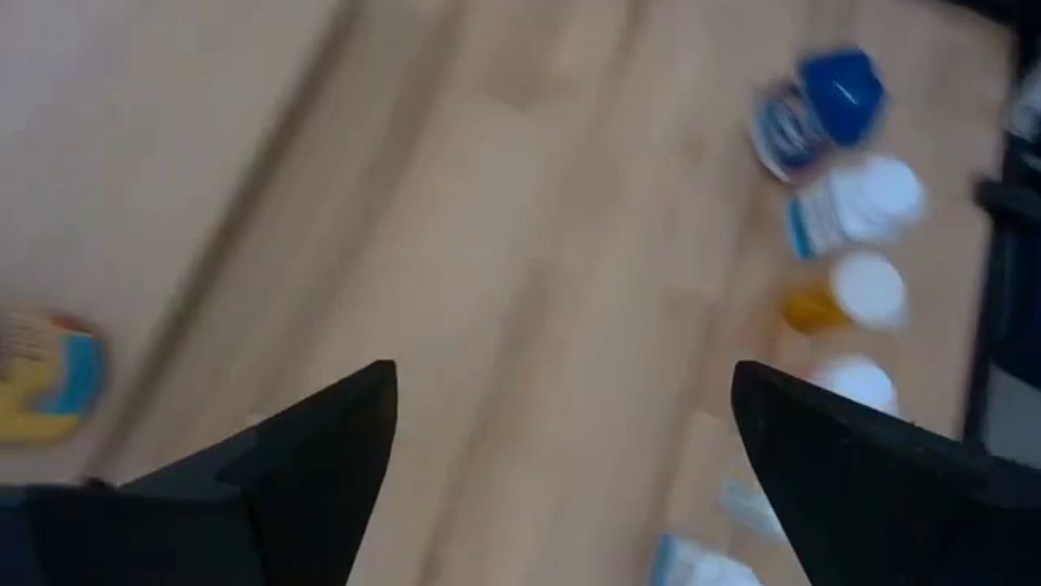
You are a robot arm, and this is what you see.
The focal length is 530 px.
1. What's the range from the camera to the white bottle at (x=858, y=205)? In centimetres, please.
Approximately 33.6 cm
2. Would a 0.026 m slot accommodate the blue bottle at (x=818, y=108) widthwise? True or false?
False
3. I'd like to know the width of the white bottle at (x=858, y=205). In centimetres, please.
Approximately 5.4 cm
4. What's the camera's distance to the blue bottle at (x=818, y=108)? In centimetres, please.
Approximately 34.7 cm
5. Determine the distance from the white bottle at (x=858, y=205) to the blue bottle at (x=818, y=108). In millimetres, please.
Approximately 70 mm
